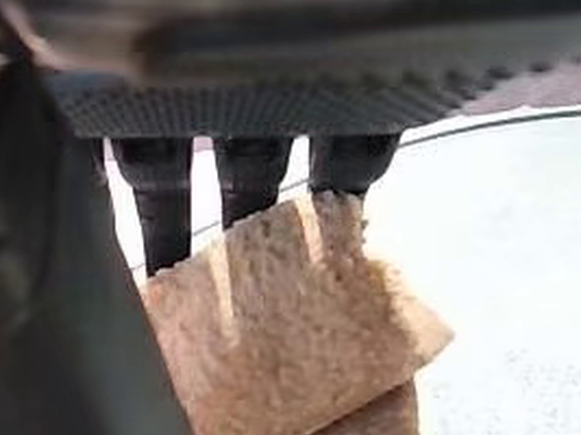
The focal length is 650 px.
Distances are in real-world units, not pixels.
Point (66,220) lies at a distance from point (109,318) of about 1.2 centimeters.
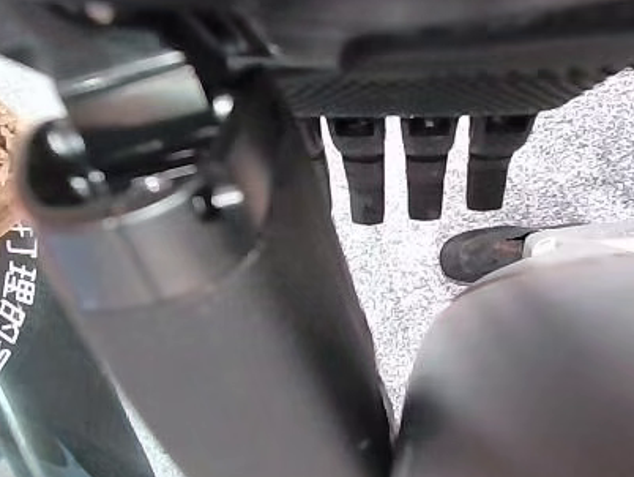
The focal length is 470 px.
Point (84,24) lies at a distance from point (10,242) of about 41.2 centimeters.
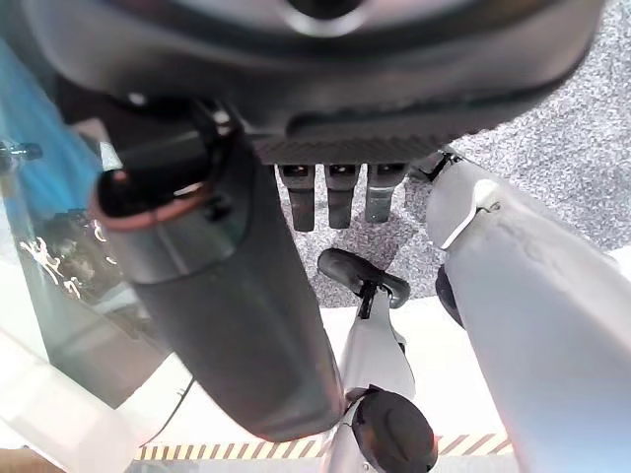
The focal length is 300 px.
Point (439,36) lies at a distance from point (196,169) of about 5.0 centimeters.
